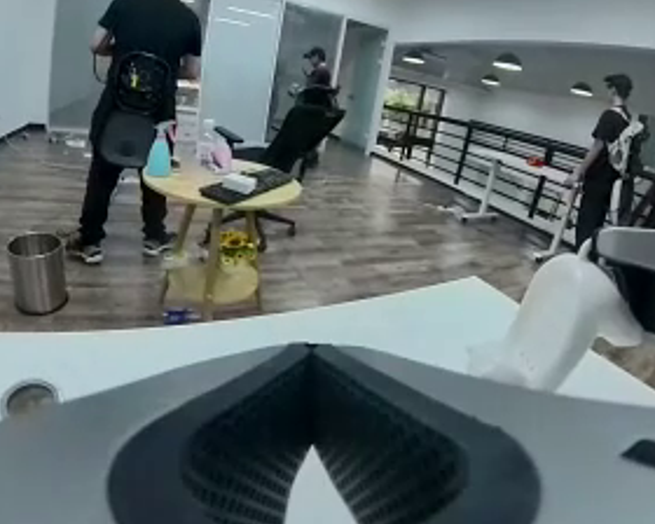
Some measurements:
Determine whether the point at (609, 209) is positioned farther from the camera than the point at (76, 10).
No
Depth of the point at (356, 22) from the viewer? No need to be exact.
Roughly 16 ft from the viewpoint.
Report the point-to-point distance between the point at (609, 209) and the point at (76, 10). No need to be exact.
Straight line: 21 ft.
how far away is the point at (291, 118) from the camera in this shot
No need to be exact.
Close to 6 ft.
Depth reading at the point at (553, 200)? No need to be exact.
I'd estimate 12 ft.
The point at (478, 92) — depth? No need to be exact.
That's 16 ft.
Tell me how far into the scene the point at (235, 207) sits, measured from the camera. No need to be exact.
I'd say 3 ft.
